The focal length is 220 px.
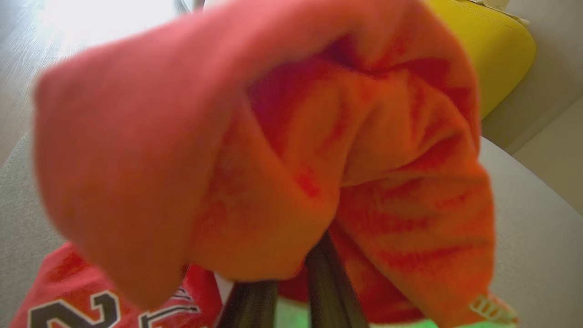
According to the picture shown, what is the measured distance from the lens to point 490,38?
2.102 ft

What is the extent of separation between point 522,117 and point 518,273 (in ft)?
2.575

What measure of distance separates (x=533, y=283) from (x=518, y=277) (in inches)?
0.97

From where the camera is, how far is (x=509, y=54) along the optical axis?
635 millimetres

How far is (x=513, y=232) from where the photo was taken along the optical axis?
0.291 m

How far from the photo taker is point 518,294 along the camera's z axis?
0.212 metres

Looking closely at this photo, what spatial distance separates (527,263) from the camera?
0.836 feet

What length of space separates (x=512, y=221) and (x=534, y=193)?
7.25 inches

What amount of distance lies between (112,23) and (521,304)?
168.4cm

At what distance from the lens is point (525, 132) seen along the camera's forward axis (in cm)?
73.5

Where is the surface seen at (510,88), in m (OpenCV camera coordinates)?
(0.711, -0.244, 0.706)

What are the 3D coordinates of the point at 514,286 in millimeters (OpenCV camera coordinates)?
(228, 125, 219)

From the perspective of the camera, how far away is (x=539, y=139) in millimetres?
714

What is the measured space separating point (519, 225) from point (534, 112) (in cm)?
68.9

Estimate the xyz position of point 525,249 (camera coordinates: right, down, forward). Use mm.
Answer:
(295, 108, 272)

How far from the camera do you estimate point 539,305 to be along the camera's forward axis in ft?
0.693

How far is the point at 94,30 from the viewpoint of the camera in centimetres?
101.9
